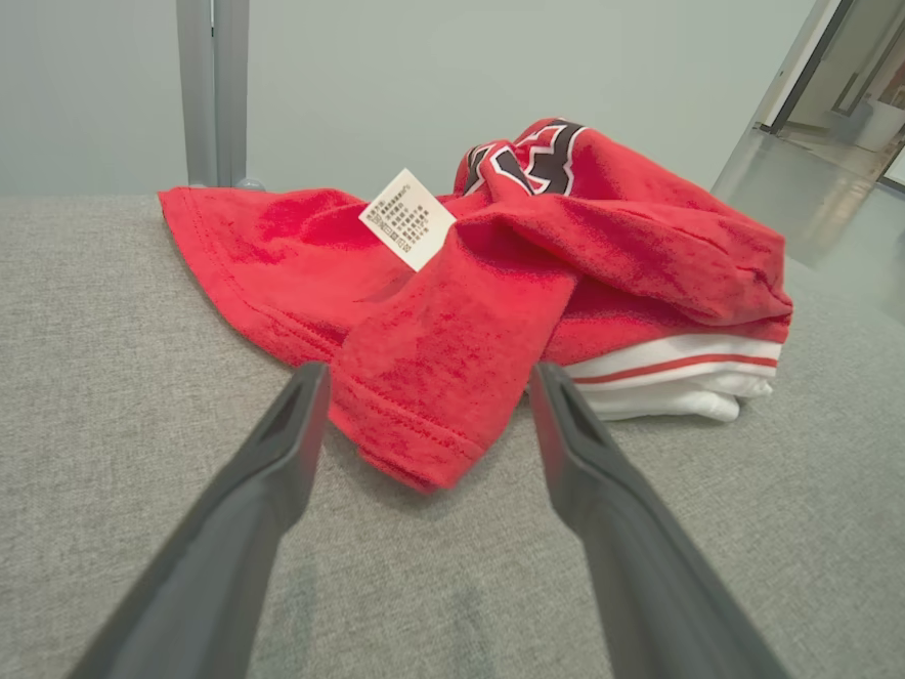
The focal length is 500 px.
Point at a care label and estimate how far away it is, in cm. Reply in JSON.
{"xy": [407, 218], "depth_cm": 18.5}
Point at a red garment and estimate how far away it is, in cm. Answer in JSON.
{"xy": [599, 261], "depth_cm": 18.3}
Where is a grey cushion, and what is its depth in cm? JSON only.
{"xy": [16, 389], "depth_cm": 16.9}
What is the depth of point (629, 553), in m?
0.07
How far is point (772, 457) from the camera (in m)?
0.23
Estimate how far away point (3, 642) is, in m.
0.12
